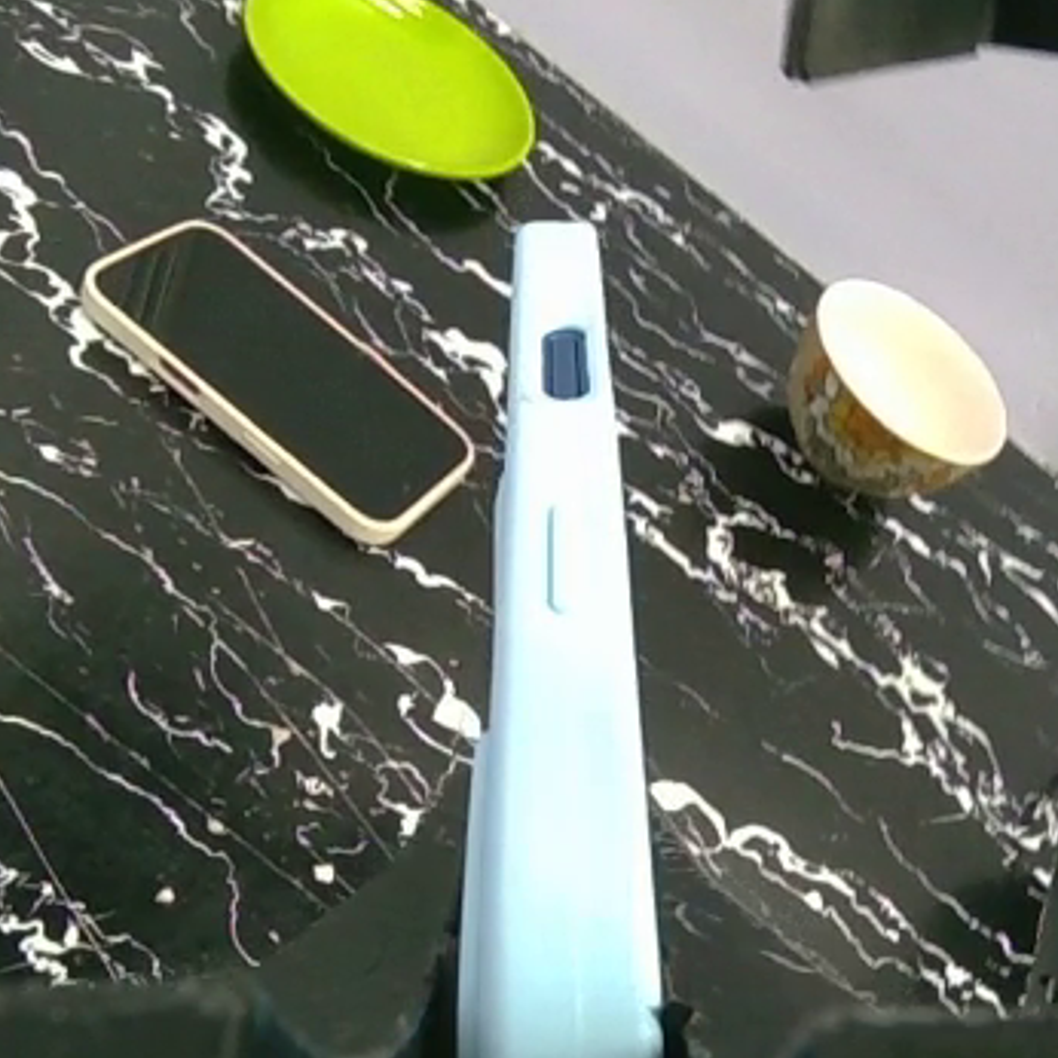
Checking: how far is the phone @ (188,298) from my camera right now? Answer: About 45.8 centimetres
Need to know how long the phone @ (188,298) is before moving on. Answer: About 15.4 centimetres
